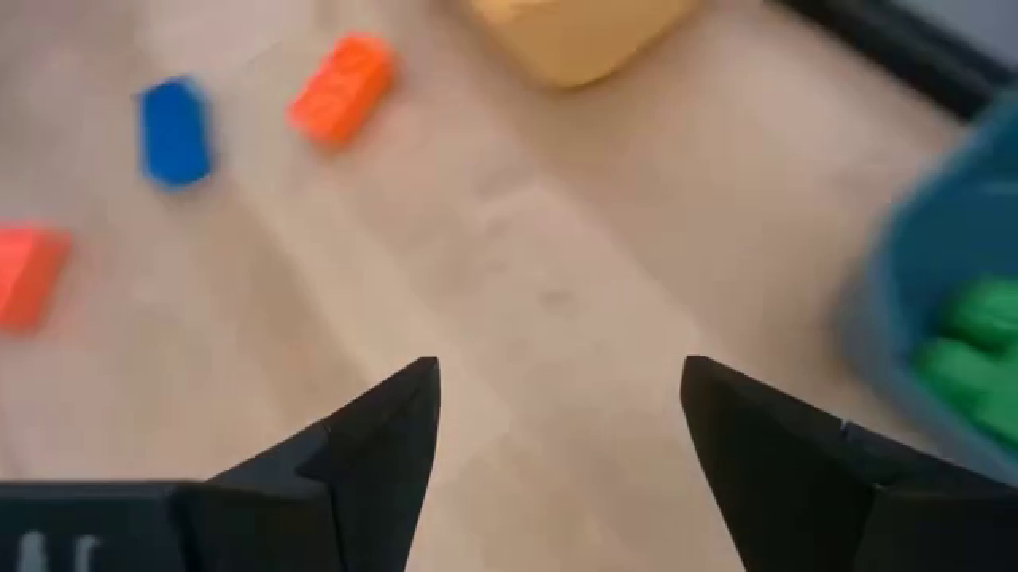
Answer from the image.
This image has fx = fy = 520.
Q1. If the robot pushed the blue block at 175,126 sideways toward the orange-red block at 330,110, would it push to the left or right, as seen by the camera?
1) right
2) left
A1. 1

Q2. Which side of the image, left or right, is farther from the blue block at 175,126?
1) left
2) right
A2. 2

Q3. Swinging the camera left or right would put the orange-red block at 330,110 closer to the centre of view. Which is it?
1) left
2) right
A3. 1

